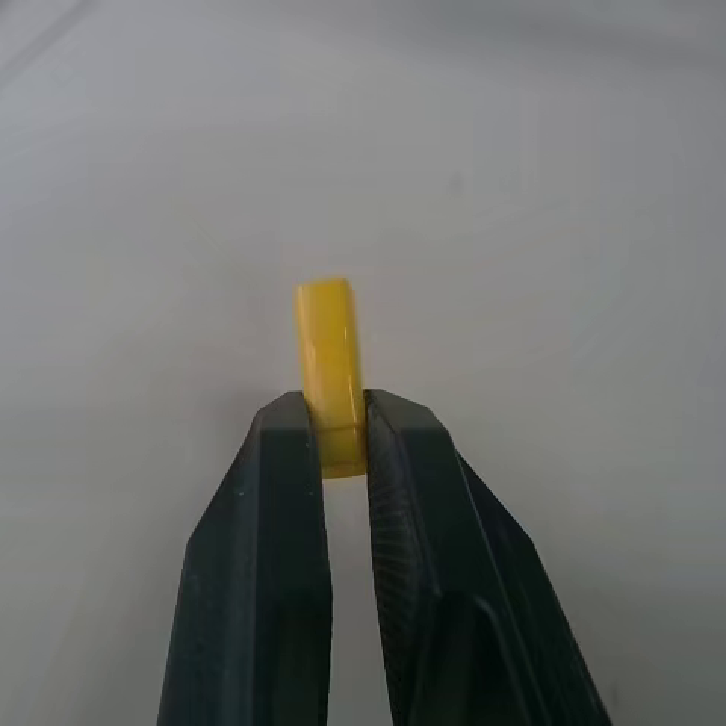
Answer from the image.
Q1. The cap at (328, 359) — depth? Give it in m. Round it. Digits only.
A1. 0.09

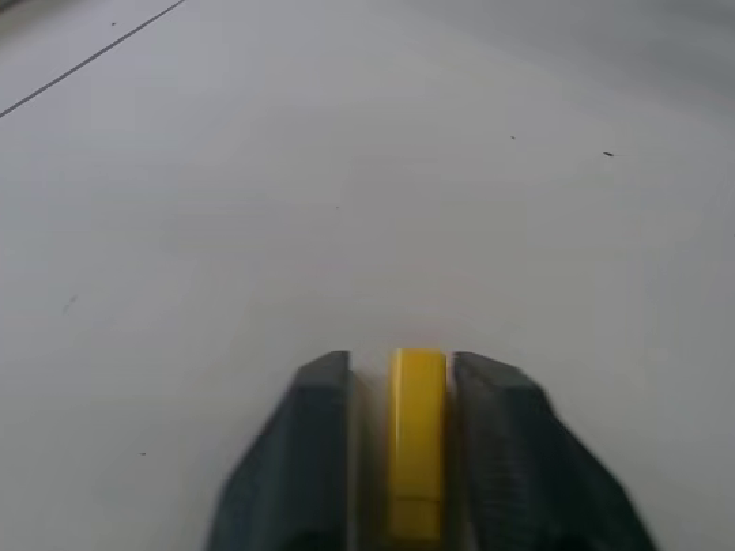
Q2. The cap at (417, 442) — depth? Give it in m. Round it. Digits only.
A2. 0.09

